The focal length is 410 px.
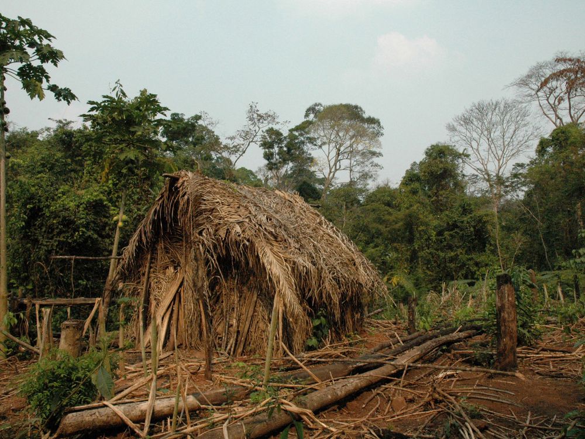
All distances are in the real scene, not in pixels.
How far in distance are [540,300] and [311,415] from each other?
27.5 ft

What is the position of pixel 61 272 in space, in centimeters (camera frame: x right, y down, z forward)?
(-507, 116, 899)

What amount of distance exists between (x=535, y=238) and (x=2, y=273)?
20.1 meters

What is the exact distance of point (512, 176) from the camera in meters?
20.8

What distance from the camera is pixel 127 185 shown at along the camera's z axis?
7.01 m

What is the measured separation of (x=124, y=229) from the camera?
983 centimetres

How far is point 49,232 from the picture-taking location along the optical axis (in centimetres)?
882

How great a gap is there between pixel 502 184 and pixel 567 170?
4836mm

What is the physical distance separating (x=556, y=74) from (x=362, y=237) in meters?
16.4

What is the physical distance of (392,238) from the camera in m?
17.7

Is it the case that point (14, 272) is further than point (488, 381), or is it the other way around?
point (14, 272)

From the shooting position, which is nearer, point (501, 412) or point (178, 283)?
point (501, 412)

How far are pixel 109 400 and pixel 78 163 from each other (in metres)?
13.1

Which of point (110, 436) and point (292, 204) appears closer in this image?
point (110, 436)

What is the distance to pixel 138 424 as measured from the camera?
3.73 m

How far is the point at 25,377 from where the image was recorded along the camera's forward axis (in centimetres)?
389

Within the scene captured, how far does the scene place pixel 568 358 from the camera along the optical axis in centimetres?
580

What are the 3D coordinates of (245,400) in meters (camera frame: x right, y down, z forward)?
(-0.49, 1.87, 4.25)

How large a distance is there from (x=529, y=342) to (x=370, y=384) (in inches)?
120

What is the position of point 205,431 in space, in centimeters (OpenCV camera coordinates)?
(-76, 183, 355)

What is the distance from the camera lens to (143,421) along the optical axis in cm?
375

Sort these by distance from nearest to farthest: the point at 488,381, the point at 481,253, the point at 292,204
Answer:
the point at 488,381 < the point at 292,204 < the point at 481,253

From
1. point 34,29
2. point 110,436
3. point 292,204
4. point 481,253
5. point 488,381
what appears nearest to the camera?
point 110,436
